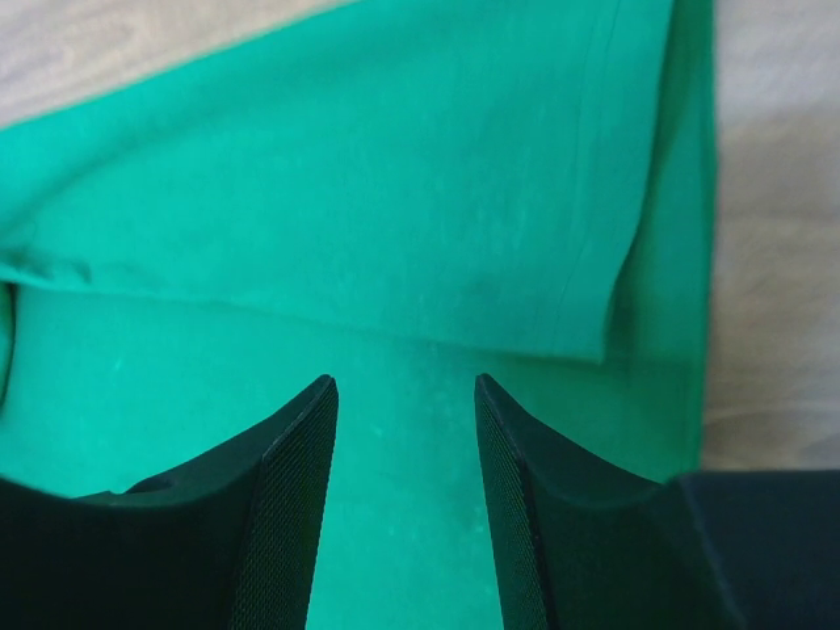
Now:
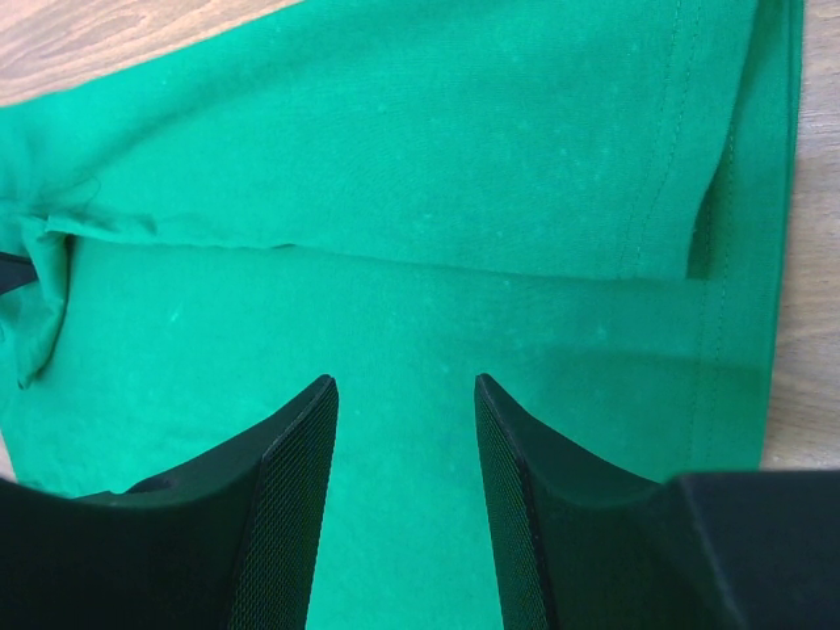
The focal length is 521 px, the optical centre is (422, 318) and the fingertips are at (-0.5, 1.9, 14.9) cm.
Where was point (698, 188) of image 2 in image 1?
[612, 266]
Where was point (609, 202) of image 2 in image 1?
[526, 275]
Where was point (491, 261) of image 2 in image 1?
[417, 328]
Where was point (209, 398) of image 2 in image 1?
[156, 448]
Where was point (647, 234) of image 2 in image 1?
[562, 311]
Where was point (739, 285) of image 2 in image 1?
[656, 372]
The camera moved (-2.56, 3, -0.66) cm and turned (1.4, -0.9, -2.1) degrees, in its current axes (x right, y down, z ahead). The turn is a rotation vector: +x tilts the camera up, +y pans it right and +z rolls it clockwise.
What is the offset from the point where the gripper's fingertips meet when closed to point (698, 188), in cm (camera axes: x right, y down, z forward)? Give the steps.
Match in image 1: (612, 266)
Lens distortion: small
Corrected for the turn = (612, 266) rotated by (-1.4, 0.9, 2.1) degrees = (622, 286)
Parallax in y = 286 - 188 = 98 px
Pixels from centre = 286 - 318 = -32 px
Depth = (focal length · move down - pixels from centre · move ahead) / parallax = (521 · 3 - (-32) · (-0.66)) / 98 = (1563 - 21.12) / 98 = 1541.88 / 98 = 15.7 cm
Right of the camera = (x - centre x) · depth / focal length = (698 - 422) · 15.7 / 521 = 8.3 cm
Down from the camera = (y - centre y) · depth / focal length = (188 - 318) · 15.7 / 521 = -3.9 cm
Offset = (right, down, depth) - fingertips = (8.3, -3.9, 15.7) - (-0.5, 1.9, 14.9) = (8.8, -5.8, 0.8) cm
If I closed now, would that point be between the fingertips? no
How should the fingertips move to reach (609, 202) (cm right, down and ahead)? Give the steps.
Match in image 1: (526, 275)
Lens distortion: small
Corrected for the turn = (526, 275) rotated by (-1.4, 0.9, 2.1) degrees = (536, 292)
Parallax in y = 292 - 202 = 90 px
Pixels from centre = 292 - 318 = -26 px
Depth = (focal length · move down - pixels from centre · move ahead) / parallax = (521 · 3 - (-26) · (-0.66)) / 90 = (1563 - 17.16) / 90 = 1545.84 / 90 = 17.2 cm
Right of the camera = (x - centre x) · depth / focal length = (609 - 422) · 17.2 / 521 = 6.2 cm
Down from the camera = (y - centre y) · depth / focal length = (202 - 318) · 17.2 / 521 = -3.8 cm
Offset = (right, down, depth) - fingertips = (6.2, -3.8, 17.2) - (-0.5, 1.9, 14.9) = (6.7, -5.7, 2.3) cm
If I closed now, would that point be between the fingertips? no
